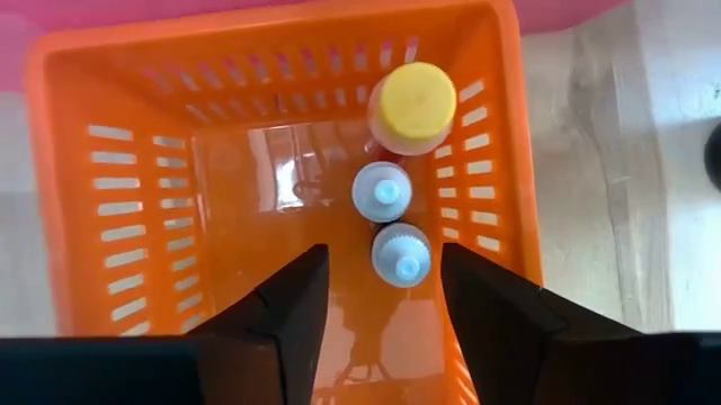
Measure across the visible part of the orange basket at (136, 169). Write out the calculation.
Real span ≈ 11.3 cm
Opposite edges: (45, 233), (534, 190)
Span in pixels = √((534 − 45)² + (233 − 190)²) = 491 px
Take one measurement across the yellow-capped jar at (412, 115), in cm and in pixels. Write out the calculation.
Real span ≈ 2.0 cm
Opposite edges: (412, 62), (412, 155)
Span in pixels = 155 − 62 = 93 px
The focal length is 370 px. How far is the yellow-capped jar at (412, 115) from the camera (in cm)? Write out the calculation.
Depth = focal length × real span / span in pixels = 370 × 2.0 / 93 = 8.0 cm
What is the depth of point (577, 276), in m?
0.143
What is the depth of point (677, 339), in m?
0.037
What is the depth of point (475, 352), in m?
0.085
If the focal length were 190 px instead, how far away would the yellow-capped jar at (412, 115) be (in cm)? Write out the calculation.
Depth = focal length × real span / span in pixels = 190 × 2.0 / 93 = 4.1 cm
